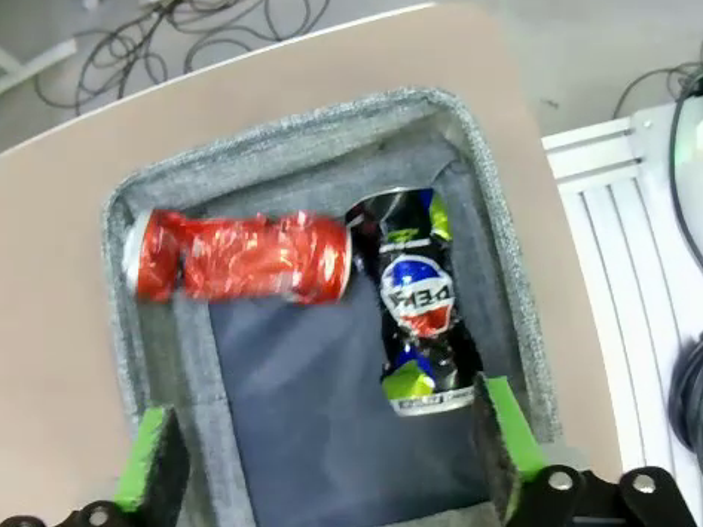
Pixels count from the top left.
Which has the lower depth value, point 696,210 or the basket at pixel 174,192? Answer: The basket at pixel 174,192
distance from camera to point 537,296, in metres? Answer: 0.338 metres
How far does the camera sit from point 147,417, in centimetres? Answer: 12.5 centimetres
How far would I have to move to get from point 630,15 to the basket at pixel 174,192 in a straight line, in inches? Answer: 54.8 inches
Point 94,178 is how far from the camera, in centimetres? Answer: 39.4 centimetres
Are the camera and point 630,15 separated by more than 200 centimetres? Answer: Nope
